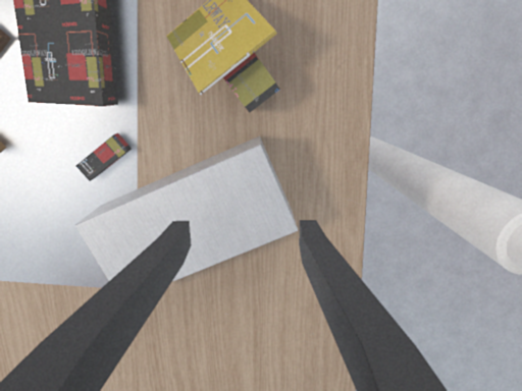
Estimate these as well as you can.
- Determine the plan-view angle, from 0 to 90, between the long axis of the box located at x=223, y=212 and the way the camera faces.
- 70 degrees.
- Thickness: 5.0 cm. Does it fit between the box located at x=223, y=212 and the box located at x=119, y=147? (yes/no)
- No.
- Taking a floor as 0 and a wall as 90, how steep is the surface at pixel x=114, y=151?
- 1 degree.
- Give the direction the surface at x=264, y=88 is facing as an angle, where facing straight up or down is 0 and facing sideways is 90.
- 0 degrees.
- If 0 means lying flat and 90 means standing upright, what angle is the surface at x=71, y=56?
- 24 degrees.
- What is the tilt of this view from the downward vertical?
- 16 degrees.
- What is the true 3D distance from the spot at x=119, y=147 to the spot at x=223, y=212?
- 15.0 cm.
